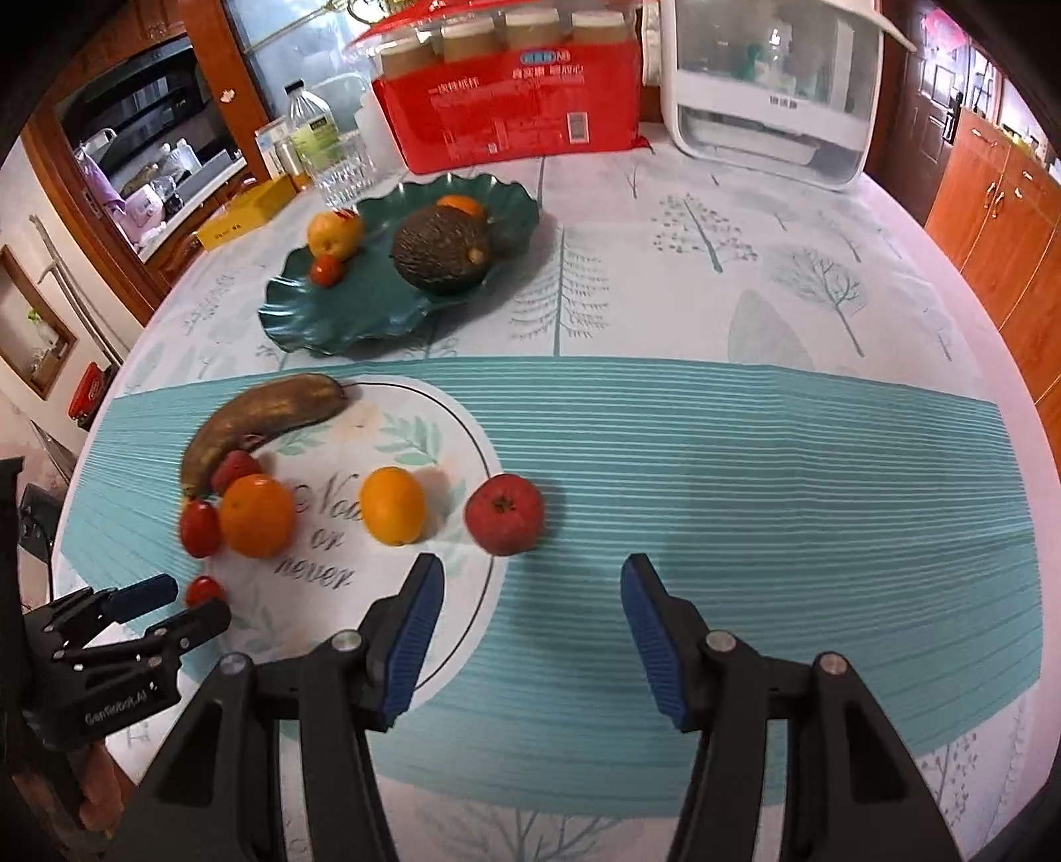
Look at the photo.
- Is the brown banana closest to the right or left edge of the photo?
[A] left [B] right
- A
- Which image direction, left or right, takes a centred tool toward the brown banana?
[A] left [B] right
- A
